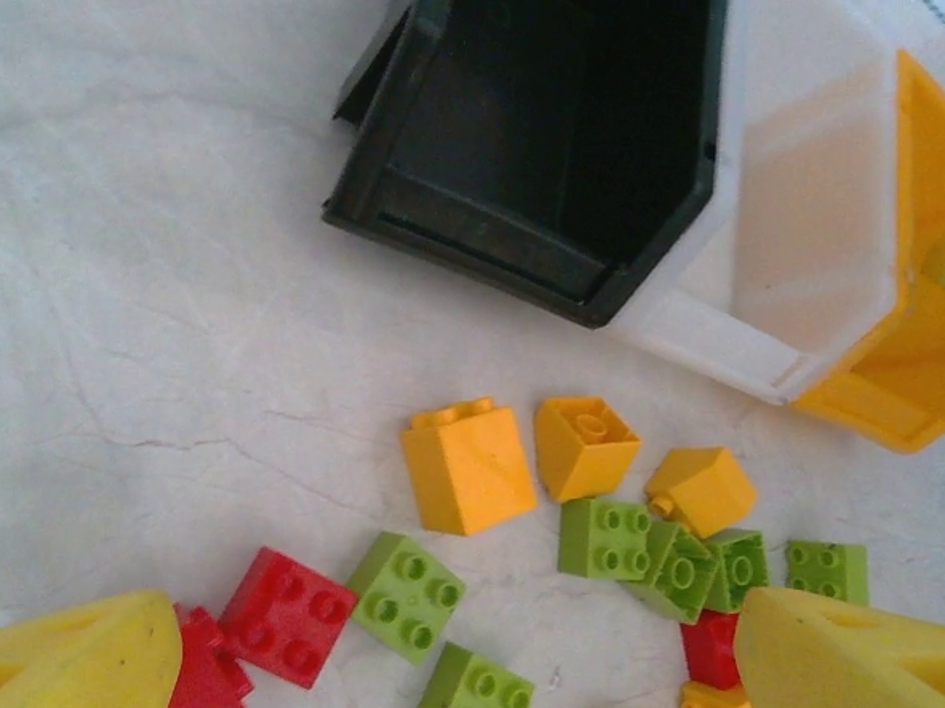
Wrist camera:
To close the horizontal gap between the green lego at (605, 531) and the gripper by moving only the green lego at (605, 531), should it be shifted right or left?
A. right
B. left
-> B.
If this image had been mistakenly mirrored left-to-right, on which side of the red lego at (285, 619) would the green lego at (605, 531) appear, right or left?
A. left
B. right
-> A.
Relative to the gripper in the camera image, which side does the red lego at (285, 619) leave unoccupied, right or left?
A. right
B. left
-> A.
